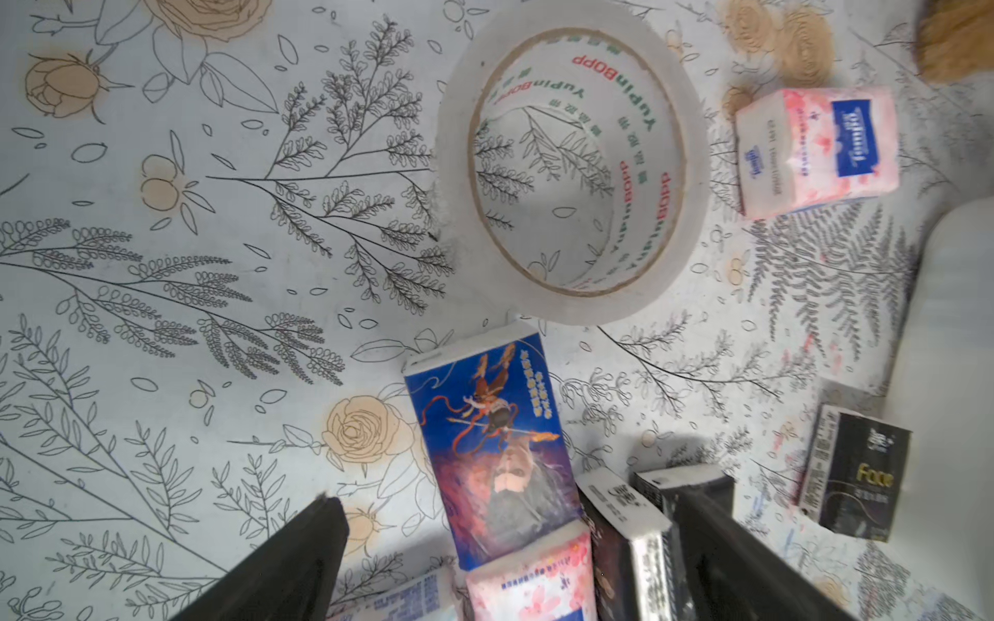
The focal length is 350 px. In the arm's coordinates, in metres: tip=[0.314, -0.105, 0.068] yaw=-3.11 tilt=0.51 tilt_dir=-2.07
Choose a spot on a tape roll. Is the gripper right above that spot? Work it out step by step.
Tape roll: pixel (571, 145)
Spot straight below the gripper: (479, 461)
Gap right in the picture ≈ 0.049 m
Gap up in the picture ≈ 0.120 m
Picture right, in the arm's axes = (cos(yaw), sin(yaw)) = (cos(-3.11), sin(-3.11)) = (-1.000, -0.032)
Picture up, in the arm's axes = (-sin(yaw), cos(yaw)) = (0.032, -1.000)
Move = gap right × picture right + gap up × picture up = 0.049 × (-1.000, -0.032) + 0.120 × (0.032, -1.000) = (-0.045, -0.122) m
Goal = tip + move = (0.314, -0.105) + (-0.045, -0.122) = (0.269, -0.227) m
Distance to move = √((-0.045)² + (-0.122)²) = 0.130 m
Lined up (within 0.02 m)? 0.130 ≥ 0.02, so no
